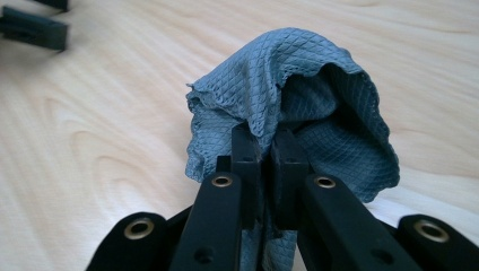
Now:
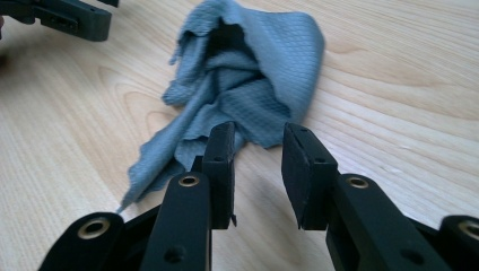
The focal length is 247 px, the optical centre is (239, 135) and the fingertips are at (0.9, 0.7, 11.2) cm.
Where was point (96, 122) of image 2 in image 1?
[38, 168]
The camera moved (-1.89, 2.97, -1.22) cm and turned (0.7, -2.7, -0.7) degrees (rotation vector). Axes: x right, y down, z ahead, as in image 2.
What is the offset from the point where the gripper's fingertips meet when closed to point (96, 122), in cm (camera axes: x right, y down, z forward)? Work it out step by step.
Match in image 1: (38, 168)
Lens distortion: small
Corrected for the turn = (38, 168) rotated by (-0.7, 2.7, 0.7) degrees = (56, 168)
Shift in y = 168 - 122 = 46 px
Pixels from centre = 168 - 135 = 33 px
Depth = (focal length * move down - pixels from centre * move ahead) / shift = (247 * 2.97 - 33 * (-1.22)) / 46 = (733.59 - (-40.26)) / 46 = 773.85 / 46 = 16.8 cm
Right of the camera = (x - centre x) * depth / focal length = (96 - 239) * 16.8 / 247 = -9.7 cm
Down from the camera = (y - centre y) * depth / focal length = (122 - 135) * 16.8 / 247 = -0.9 cm
From the fingertips = (right, down, depth) - fingertips = (-9.7, -0.9, 16.8) - (0.9, 0.7, 11.2) = (-10.6, -1.6, 5.6) cm
Between the fingers? no
